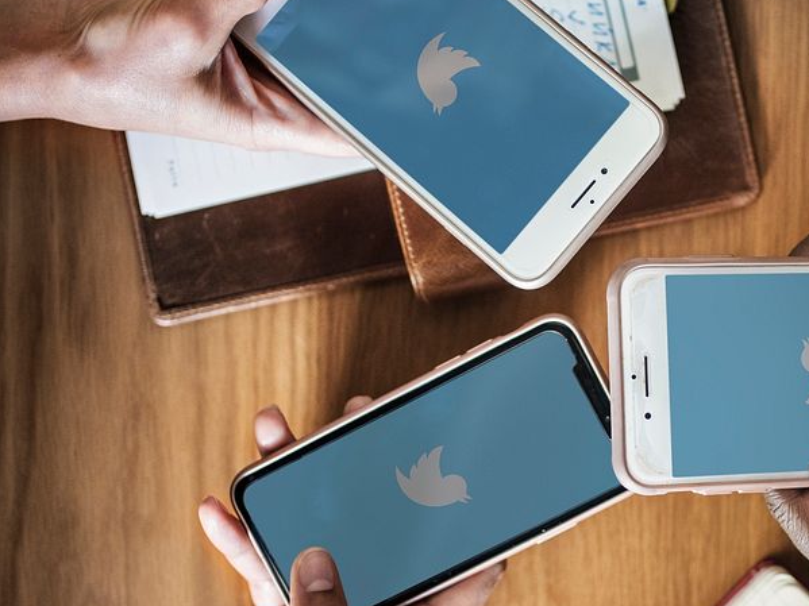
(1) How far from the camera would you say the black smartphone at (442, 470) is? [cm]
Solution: 62.9 cm
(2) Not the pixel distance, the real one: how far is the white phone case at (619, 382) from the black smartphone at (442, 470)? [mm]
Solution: 83 mm
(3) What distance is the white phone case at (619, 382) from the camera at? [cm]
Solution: 59.3 cm
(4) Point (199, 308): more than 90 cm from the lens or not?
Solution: nope
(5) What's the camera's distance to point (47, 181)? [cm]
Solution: 65.3 cm
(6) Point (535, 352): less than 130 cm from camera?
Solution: yep
